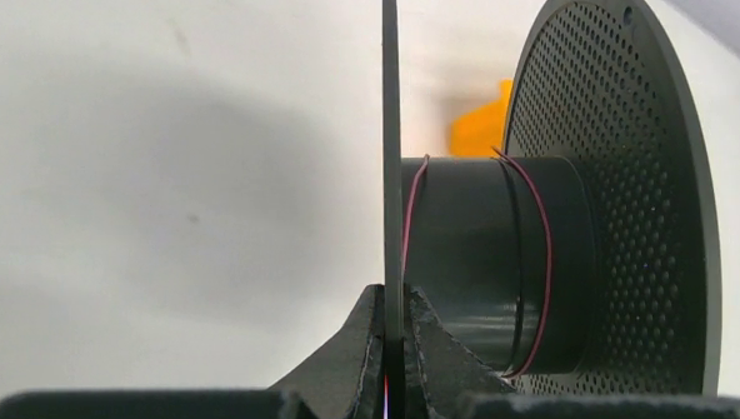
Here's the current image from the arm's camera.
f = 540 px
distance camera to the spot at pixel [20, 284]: 304 millimetres
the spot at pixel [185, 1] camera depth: 378 millimetres
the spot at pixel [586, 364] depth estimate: 166 millimetres
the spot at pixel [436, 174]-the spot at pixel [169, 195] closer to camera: the spot at pixel [436, 174]
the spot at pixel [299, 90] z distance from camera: 406 millimetres
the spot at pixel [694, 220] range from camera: 115 millimetres
